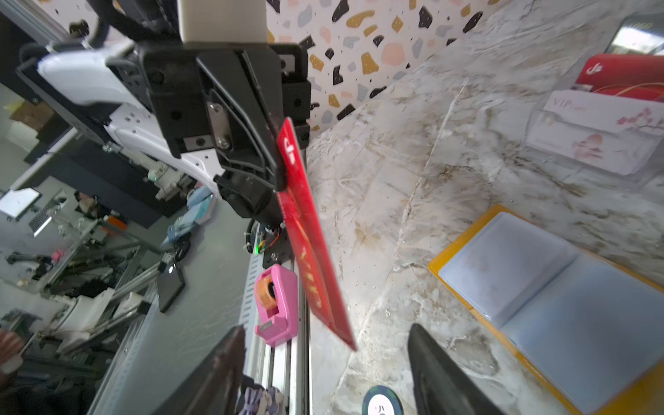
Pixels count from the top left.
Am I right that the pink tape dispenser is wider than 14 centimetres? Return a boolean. false
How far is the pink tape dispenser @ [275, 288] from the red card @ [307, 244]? 26.1 centimetres
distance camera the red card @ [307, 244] 10.7 centimetres
